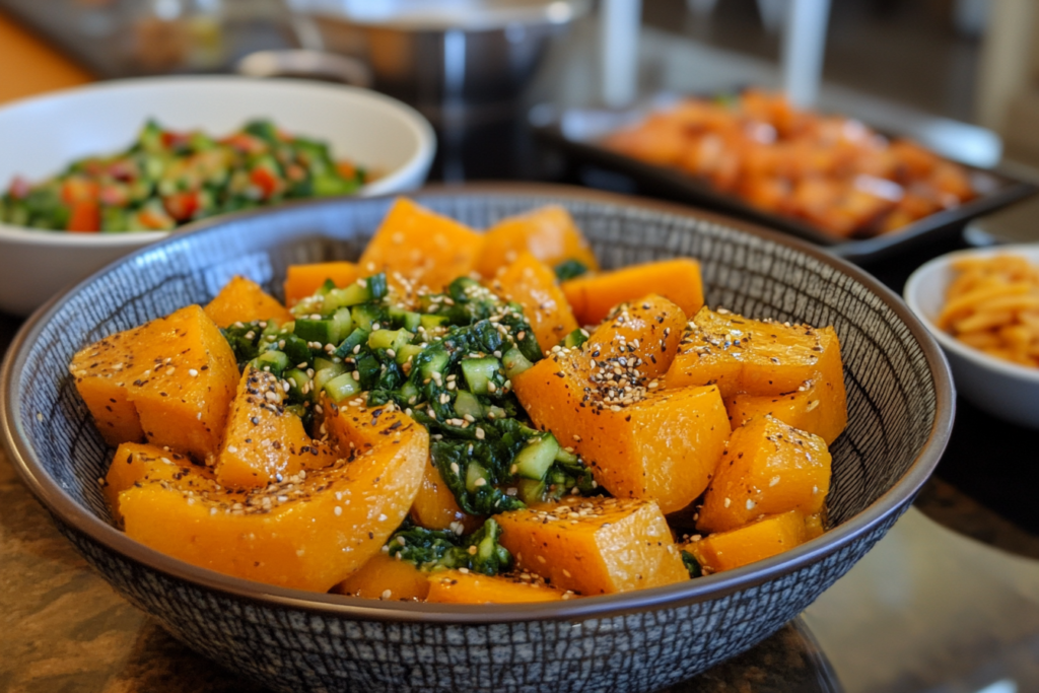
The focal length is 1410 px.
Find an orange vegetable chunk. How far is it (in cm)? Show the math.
Pixel: (288, 517)
Endpoints: (130, 536), (417, 490)
Span in the image = √((417 − 130)² + (536 − 490)²) = 291 px
Physical span ≈ 7.5 cm
Depth = focal length × physical span ÷ span in the image = 1410 × 7.5 ÷ 291 = 36.3 cm
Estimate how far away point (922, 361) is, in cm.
41.5
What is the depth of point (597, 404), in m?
0.41
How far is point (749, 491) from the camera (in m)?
0.40
